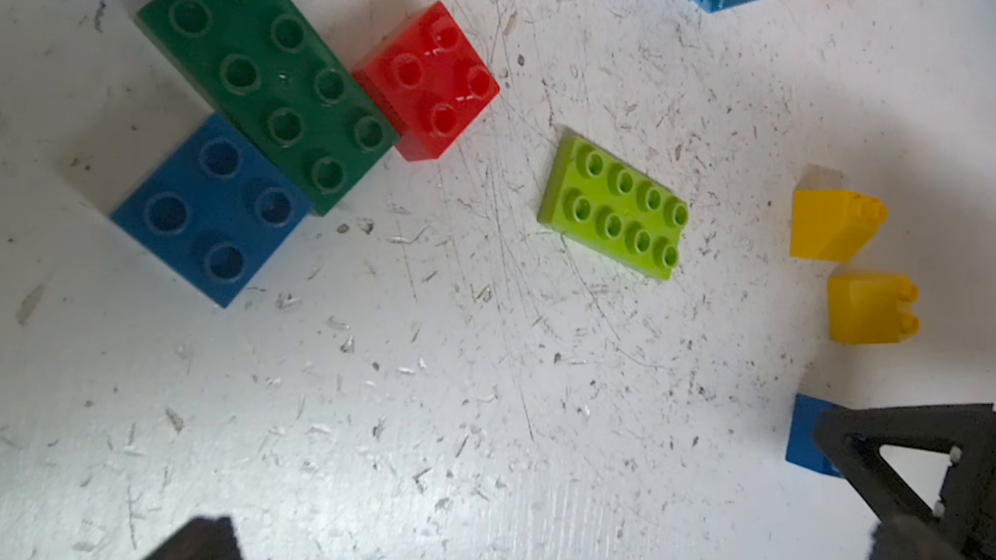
I'm about to grab the lime-green long studded plastic brick located at [605, 203]. How wide is it? -> The lime-green long studded plastic brick located at [605, 203] has a width of 3.1 cm.
What's the camera's distance to the lime-green long studded plastic brick located at [605, 203]? -> The scene depth at the lime-green long studded plastic brick located at [605, 203] is 23.8 cm.
